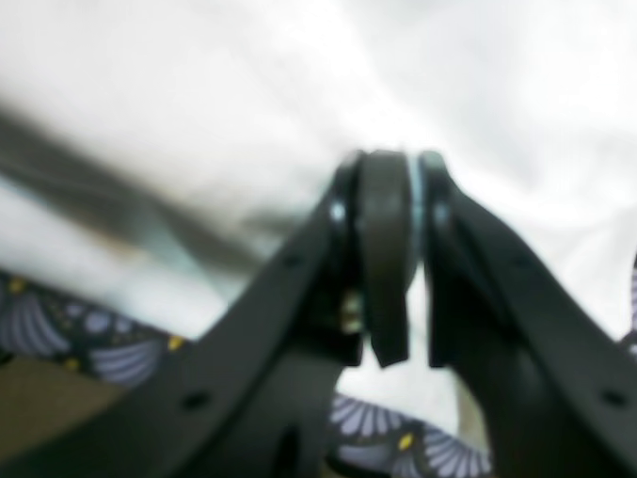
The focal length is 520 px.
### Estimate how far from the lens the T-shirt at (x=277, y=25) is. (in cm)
It's roughly 12.6 cm from the lens.

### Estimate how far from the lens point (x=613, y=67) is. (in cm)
It's roughly 12.2 cm from the lens.

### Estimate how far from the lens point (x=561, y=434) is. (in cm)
It's roughly 5.8 cm from the lens.

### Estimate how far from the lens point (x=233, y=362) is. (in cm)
It's roughly 6.8 cm from the lens.

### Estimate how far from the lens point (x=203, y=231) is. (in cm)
It's roughly 13.5 cm from the lens.

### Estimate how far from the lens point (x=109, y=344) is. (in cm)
It's roughly 14.6 cm from the lens.

